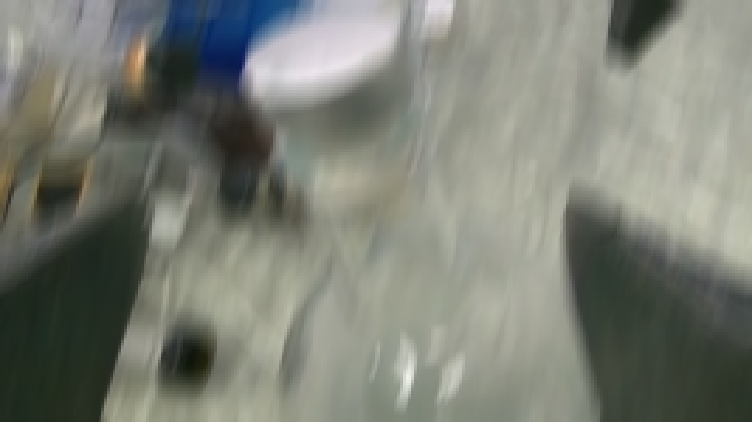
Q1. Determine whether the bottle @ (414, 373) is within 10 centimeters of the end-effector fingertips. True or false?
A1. true

